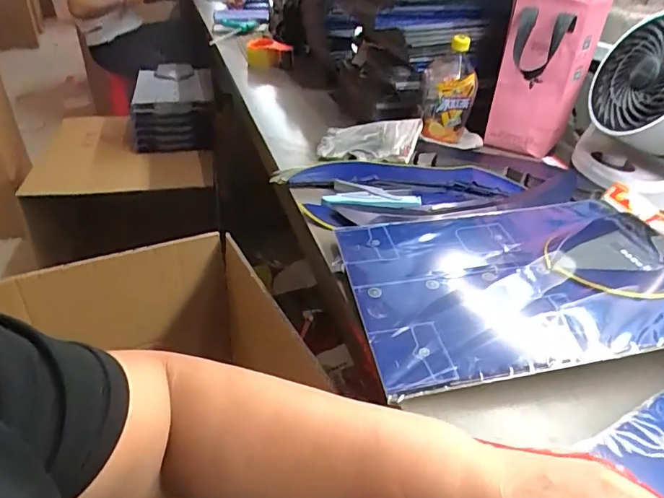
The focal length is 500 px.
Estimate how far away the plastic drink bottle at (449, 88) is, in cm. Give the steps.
Edge pixels: (456, 34), (447, 144)
Actual size ≈ 21.6 cm
Size in pixels = √((456 - 447)² + (144 - 34)²) = 110 px
Distance = focal length × actual size / size in pixels = 500 × 21.6 / 110 = 98.2 cm
